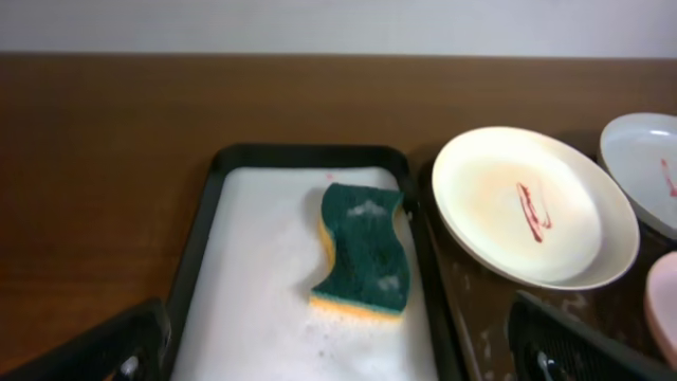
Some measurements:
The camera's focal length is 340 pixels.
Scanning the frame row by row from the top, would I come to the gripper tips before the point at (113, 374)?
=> yes
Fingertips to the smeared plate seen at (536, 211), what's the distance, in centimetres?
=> about 30.9 cm
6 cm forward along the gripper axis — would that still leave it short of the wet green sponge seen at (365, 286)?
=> yes
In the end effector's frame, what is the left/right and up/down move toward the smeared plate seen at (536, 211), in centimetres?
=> 19.4 cm right, 9.2 cm down
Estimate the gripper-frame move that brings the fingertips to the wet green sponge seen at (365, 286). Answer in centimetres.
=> 1.9 cm right, 9.6 cm down, 11.9 cm forward
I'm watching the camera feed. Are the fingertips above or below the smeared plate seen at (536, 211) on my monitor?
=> below
